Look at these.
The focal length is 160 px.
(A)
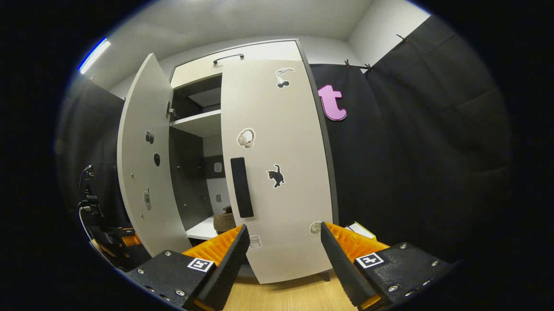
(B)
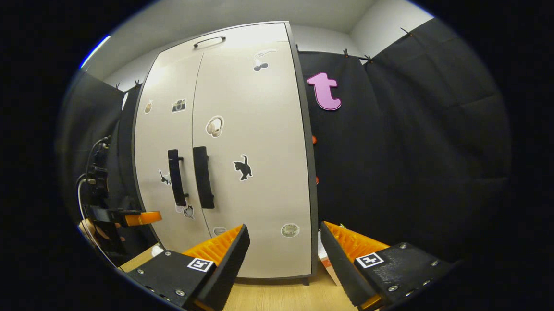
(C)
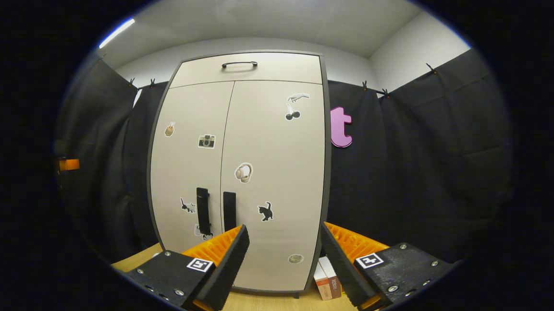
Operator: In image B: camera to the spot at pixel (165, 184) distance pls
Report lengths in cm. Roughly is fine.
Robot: 32
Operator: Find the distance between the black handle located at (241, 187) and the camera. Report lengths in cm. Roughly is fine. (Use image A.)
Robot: 36
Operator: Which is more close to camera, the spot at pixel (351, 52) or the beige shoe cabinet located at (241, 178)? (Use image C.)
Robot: beige shoe cabinet located at (241, 178)
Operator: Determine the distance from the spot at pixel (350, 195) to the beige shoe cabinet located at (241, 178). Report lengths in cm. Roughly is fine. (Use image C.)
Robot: 72
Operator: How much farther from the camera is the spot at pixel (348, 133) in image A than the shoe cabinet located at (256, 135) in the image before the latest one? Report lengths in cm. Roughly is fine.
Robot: 54
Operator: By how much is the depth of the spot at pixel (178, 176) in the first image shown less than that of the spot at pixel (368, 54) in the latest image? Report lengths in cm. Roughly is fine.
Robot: 104
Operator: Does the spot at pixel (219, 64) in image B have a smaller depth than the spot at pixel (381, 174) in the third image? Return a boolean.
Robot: true
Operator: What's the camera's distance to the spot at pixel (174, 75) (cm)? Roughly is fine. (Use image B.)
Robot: 34
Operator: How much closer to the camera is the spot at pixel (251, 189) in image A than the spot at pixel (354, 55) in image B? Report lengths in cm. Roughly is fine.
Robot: 45
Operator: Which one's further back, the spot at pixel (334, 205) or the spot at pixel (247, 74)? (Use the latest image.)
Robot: spot at pixel (334, 205)
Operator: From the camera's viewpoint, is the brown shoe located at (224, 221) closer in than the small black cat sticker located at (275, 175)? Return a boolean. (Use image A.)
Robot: false
